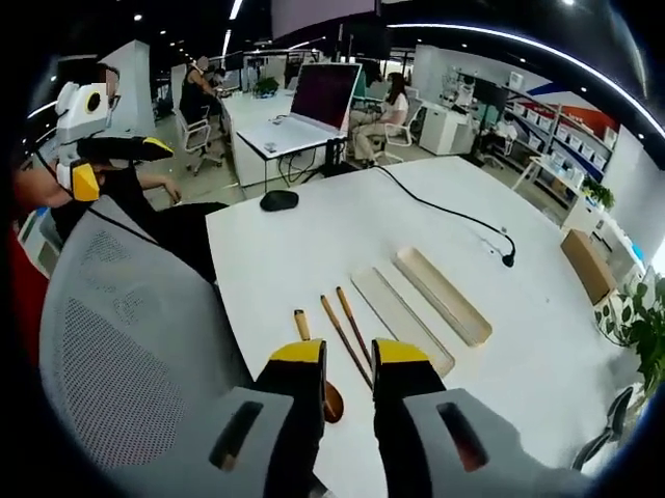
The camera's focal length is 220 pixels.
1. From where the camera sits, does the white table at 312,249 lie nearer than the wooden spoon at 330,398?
No.
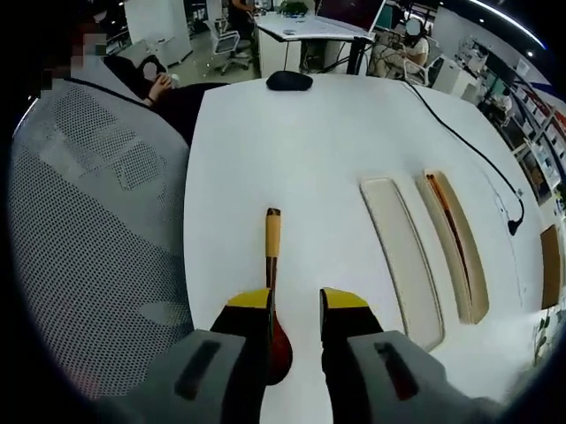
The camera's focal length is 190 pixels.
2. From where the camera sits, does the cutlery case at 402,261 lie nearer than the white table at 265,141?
Yes.
